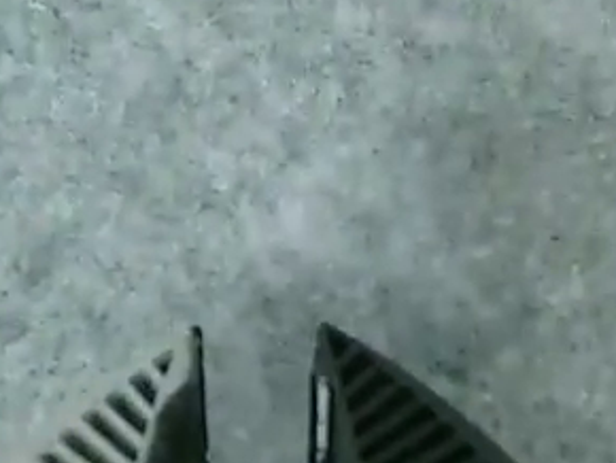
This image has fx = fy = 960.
**Question:** camera to the point at (334, 355) longer than camera to the point at (338, 275)?
**Answer:** nope

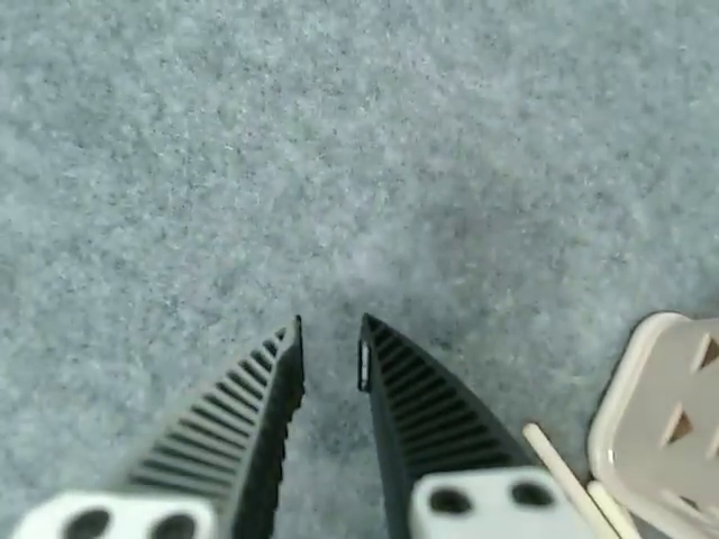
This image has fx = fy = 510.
**Question:** camera to the point at (435, 209) longer than camera to the point at (54, 390)?
**Answer:** yep

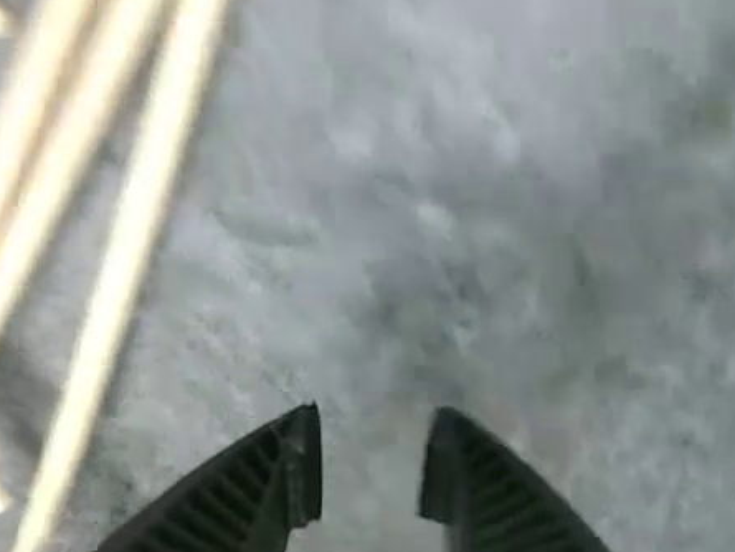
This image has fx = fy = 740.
**Question:** camera to the point at (423, 75) longer than camera to the point at (80, 494)?
**Answer:** nope

